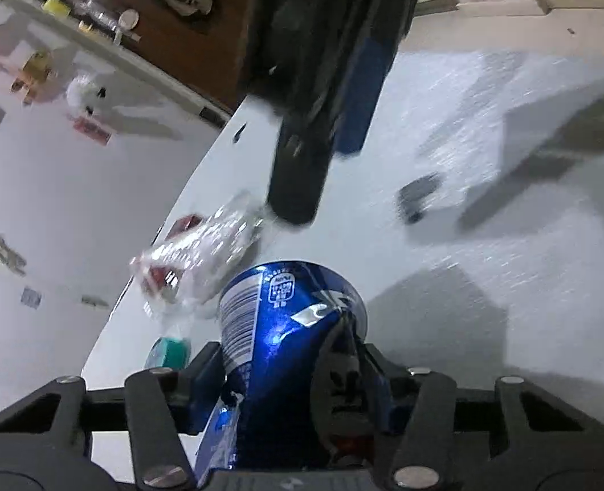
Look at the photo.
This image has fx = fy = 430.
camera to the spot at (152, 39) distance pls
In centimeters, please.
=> 260.8
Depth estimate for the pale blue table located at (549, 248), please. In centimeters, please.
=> 11.8
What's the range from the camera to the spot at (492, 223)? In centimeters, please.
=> 14.2
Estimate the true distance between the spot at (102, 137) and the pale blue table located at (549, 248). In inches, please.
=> 40.4
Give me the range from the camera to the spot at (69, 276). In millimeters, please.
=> 1030
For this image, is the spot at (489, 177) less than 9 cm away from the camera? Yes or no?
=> No.
